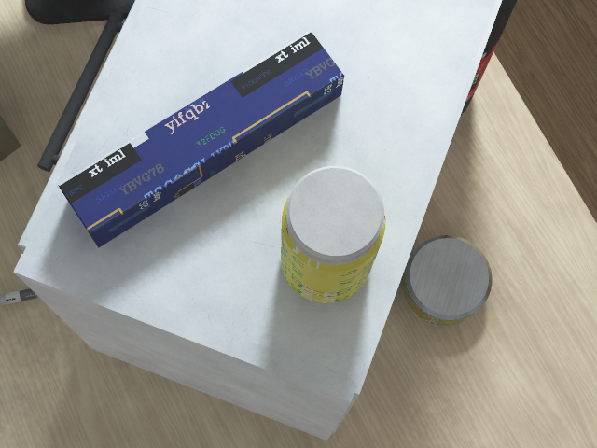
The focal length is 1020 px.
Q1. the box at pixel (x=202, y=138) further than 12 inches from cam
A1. yes

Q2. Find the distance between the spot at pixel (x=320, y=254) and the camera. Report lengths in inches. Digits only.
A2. 23.0

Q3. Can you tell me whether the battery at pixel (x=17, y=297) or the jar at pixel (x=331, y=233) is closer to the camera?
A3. jar

